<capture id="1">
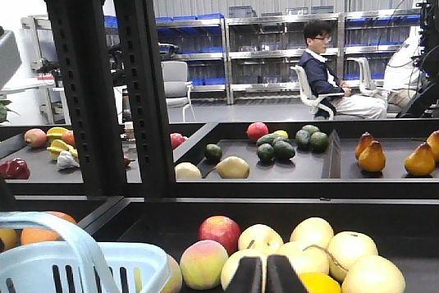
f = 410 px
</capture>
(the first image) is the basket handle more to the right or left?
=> Left.
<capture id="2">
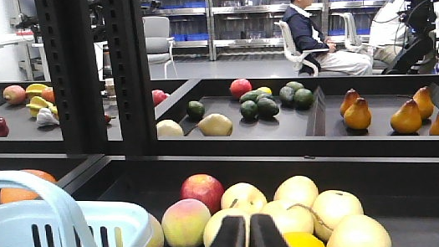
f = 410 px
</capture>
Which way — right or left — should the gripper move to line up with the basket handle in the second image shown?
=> Left.
